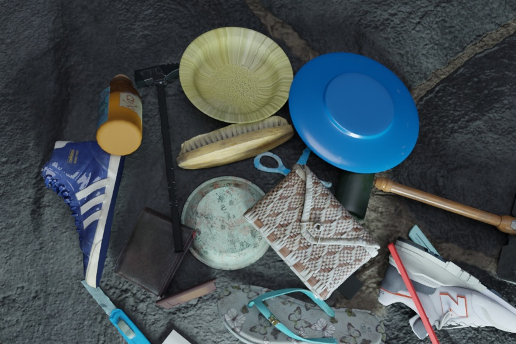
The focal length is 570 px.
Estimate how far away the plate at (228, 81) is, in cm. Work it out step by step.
Edges: (178, 74), (293, 74)
Real size across the view ~ 18.8 cm
Size in pixels = 293 - 178 = 115 px
Distance from the camera = focal length * real size / size in pixels = 570 * 18.8 / 115 = 93.2 cm
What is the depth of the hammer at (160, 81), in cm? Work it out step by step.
Edges: (168, 63), (174, 251)
Real size across the view ~ 29.7 cm
Size in pixels = sqrt((174 - 168)**2 + (251 - 63)**2) = 188 px
Distance from the camera = focal length * real size / size in pixels = 570 * 29.7 / 188 = 90.0 cm
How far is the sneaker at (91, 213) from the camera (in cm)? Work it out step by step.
Edges: (112, 154), (87, 284)
Real size across the view ~ 20.7 cm
Size in pixels = sqrt((112 - 87)**2 + (284 - 154)**2) = 132 px
Distance from the camera = focal length * real size / size in pixels = 570 * 20.7 / 132 = 89.4 cm
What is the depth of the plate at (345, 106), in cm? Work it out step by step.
Edges: (289, 113), (418, 113)
Real size across the view ~ 20.6 cm
Size in pixels = 418 - 289 = 129 px
Distance from the camera = focal length * real size / size in pixels = 570 * 20.6 / 129 = 91.0 cm
